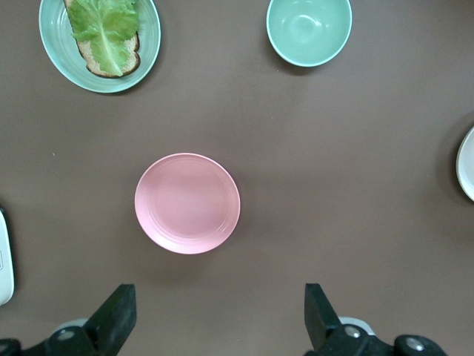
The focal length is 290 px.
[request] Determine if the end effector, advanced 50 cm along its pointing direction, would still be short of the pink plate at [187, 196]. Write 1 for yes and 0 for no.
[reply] 0
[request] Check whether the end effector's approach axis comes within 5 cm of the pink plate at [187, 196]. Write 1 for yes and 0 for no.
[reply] 0
